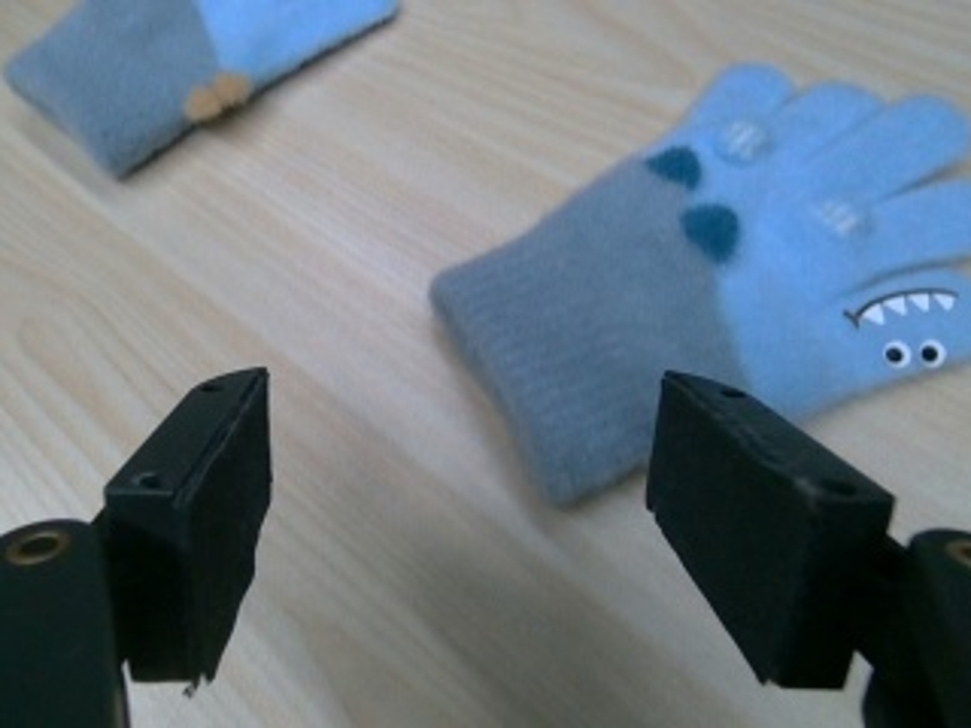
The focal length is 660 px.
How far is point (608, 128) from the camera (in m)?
0.177
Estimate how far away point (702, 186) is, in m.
0.148
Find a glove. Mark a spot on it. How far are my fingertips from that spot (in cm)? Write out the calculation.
Where the fingertips would meet: pixel (448, 402), depth ≈ 11.2 cm
Glove: pixel (738, 265), depth ≈ 13.9 cm
Forward = object depth - fingertip depth = 13.9 - 11.2 = 2.7 cm
Right of the fingertips ≈ 6.3 cm
Down from the fingertips ≈ -2.7 cm
Distance = sqrt(forward^2 + right^2 + down^2) = sqrt(2.7^2 + 6.3^2 + (-2.7)^2) = 7.4 cm
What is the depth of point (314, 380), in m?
0.153
